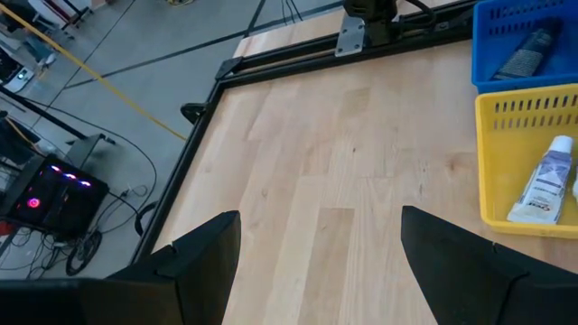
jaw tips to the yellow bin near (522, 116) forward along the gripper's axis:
8.8 in
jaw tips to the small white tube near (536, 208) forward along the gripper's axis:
6.1 in
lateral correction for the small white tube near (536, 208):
Right
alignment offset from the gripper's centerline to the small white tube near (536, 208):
9.0 in to the right; 3.2 in down
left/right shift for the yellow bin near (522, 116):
9.6 in to the right
